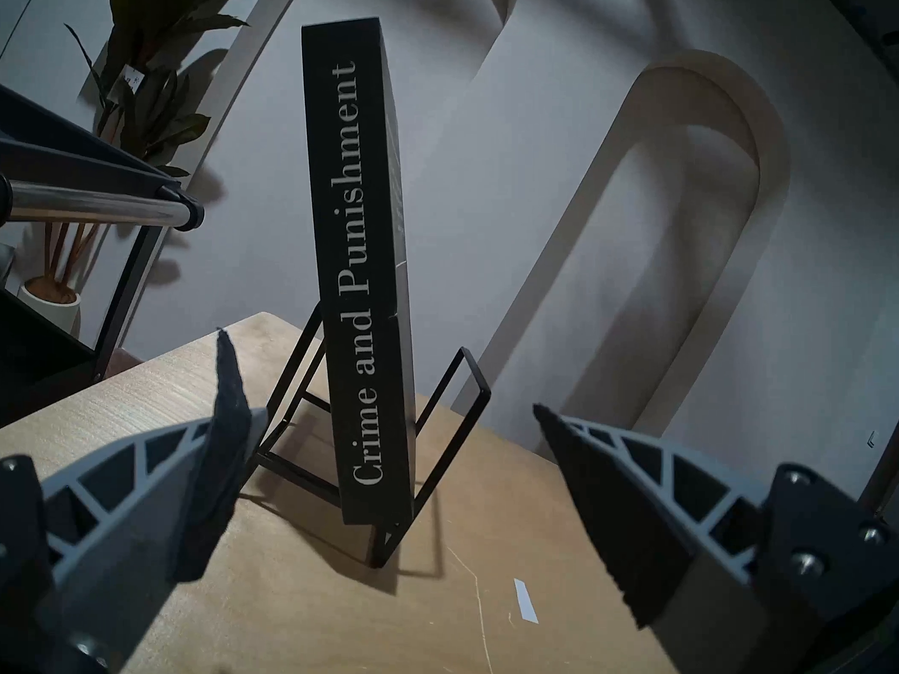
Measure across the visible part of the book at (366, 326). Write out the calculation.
Physical span ≈ 26.6 cm
Edge pixels: (343, 22), (382, 527)
Apparent span = √((382 - 343)² + (527 - 22)²) = 507 px
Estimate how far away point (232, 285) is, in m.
1.628
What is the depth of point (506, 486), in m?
0.473
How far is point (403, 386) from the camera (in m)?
0.216
